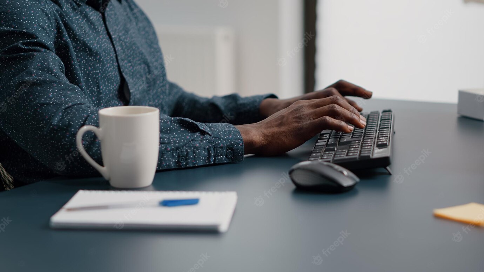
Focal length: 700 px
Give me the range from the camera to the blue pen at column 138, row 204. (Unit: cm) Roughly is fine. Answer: 83 cm
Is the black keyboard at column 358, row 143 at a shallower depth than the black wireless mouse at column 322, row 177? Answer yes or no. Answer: No
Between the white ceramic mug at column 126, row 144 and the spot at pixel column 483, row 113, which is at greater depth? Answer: The spot at pixel column 483, row 113
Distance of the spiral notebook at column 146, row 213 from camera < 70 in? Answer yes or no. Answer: Yes
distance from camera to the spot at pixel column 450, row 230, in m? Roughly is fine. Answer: 0.77 m
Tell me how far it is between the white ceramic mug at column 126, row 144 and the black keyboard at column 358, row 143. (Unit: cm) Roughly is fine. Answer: 34 cm
